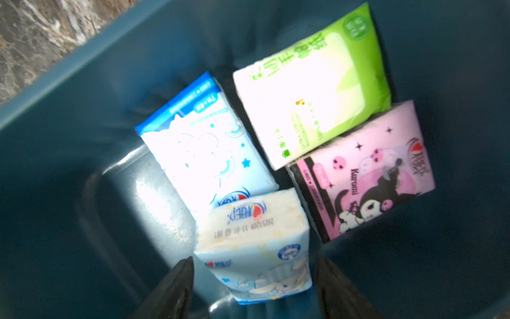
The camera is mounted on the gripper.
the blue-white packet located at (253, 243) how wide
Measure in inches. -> 2.0 in.
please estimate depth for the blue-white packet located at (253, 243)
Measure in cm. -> 8.0 cm.
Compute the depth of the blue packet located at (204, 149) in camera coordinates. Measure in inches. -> 3.9 in.
